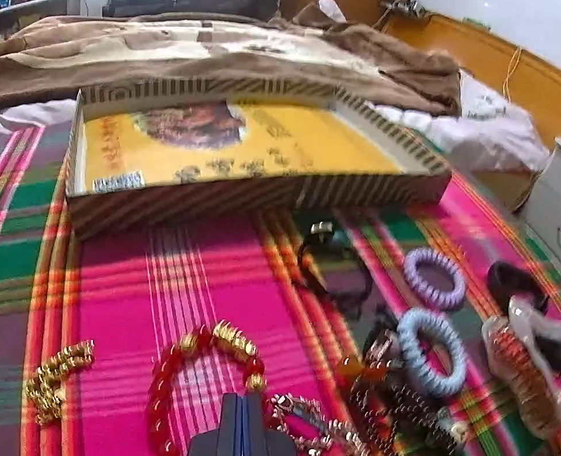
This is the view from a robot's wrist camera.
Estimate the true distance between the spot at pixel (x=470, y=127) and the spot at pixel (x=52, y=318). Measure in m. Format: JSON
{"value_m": 1.057}
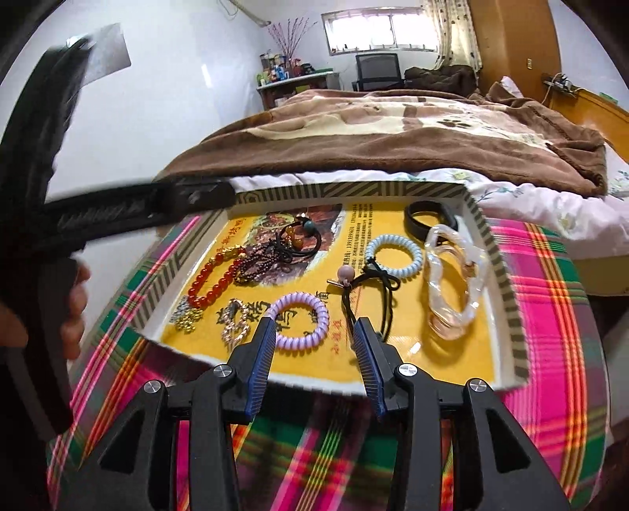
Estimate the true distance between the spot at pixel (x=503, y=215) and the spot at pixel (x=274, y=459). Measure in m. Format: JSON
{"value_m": 0.482}
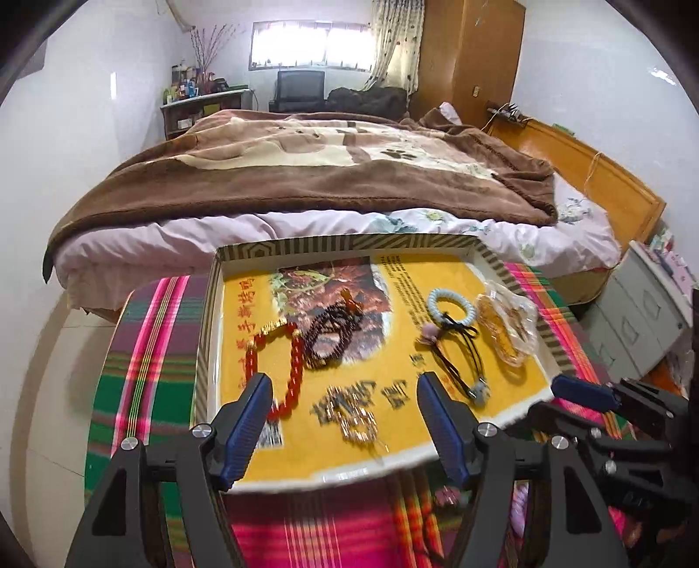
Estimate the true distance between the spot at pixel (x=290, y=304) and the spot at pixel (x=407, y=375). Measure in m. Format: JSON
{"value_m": 0.126}
